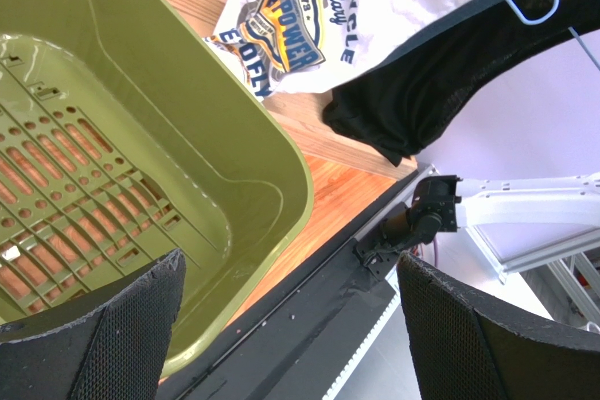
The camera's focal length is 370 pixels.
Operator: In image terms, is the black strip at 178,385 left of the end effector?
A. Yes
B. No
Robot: A.
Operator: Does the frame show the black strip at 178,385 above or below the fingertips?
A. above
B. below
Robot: B.
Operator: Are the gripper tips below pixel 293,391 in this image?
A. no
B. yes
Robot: A.
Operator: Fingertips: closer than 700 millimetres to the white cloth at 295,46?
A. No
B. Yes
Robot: B.
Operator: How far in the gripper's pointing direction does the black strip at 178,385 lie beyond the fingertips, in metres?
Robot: 0.022 metres
